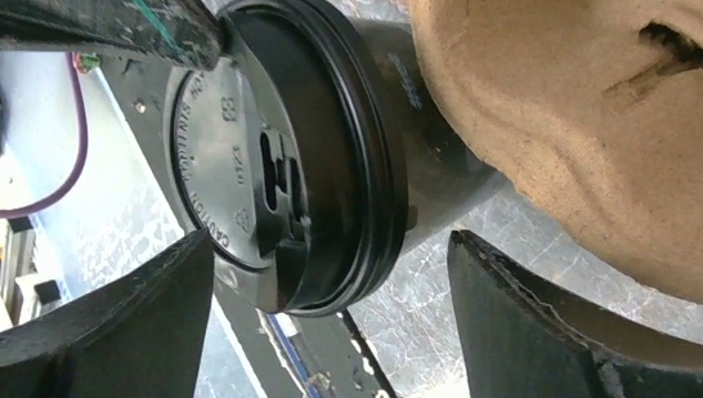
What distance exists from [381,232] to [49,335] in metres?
0.070

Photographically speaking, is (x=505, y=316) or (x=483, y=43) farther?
(x=483, y=43)

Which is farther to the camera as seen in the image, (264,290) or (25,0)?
(264,290)

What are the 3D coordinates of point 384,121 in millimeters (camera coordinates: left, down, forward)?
(-7, -17, 122)

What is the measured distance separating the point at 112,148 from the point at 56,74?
12.4cm

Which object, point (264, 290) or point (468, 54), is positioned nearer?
point (468, 54)

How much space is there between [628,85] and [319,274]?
79mm

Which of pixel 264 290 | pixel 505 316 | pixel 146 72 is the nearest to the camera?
pixel 505 316

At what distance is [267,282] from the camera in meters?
0.145

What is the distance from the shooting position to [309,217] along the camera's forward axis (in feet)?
0.403

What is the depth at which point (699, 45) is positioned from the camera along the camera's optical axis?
0.411 ft

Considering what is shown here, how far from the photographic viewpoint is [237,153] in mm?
144

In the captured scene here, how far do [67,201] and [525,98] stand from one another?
23.06 inches

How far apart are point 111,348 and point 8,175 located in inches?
31.89

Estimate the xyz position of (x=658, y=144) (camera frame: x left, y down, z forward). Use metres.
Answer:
(-0.060, -0.011, 0.110)

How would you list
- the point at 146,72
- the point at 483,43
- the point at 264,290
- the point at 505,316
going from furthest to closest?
the point at 146,72
the point at 264,290
the point at 483,43
the point at 505,316

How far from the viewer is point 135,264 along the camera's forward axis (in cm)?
49.1

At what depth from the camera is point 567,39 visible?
0.130m

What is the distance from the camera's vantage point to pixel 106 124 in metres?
0.463

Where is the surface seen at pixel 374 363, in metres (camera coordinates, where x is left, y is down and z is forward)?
(-0.011, 0.085, 0.293)

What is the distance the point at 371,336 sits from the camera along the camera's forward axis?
289 millimetres

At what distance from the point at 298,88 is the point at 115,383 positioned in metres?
0.070

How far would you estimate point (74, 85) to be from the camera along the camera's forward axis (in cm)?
45.7
